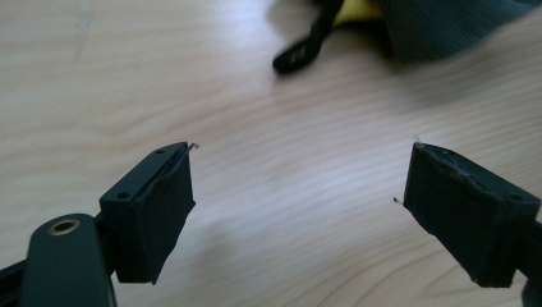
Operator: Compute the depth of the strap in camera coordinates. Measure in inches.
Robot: About 6.9 inches from the camera.
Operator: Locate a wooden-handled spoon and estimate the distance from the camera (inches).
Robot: I'd need a view that shows the wooden-handled spoon, and this one doesn't.
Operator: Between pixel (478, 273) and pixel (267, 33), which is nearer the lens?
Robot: Pixel (478, 273) is closer to the camera.
